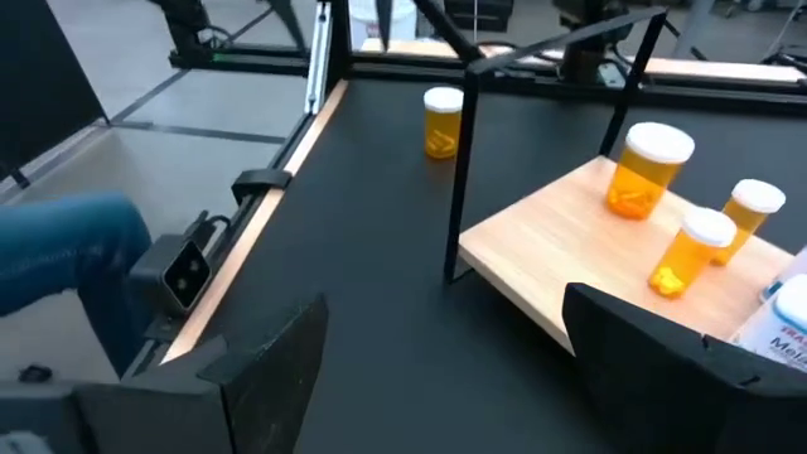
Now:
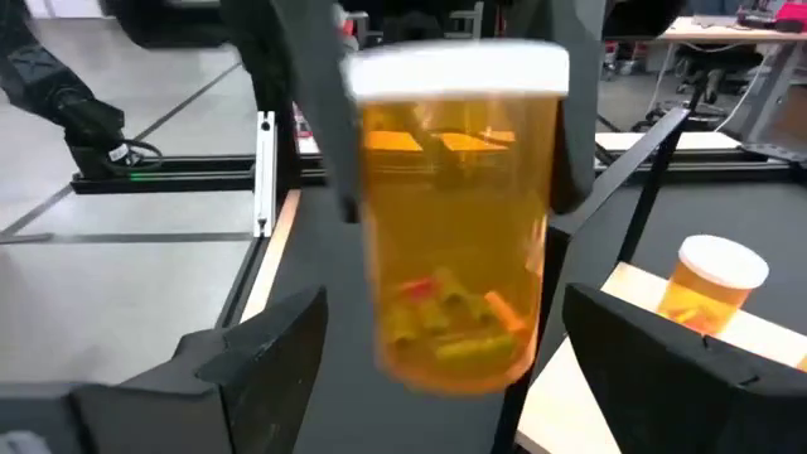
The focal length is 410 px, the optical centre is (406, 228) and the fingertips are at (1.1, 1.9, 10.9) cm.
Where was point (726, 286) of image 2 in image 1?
[658, 163]
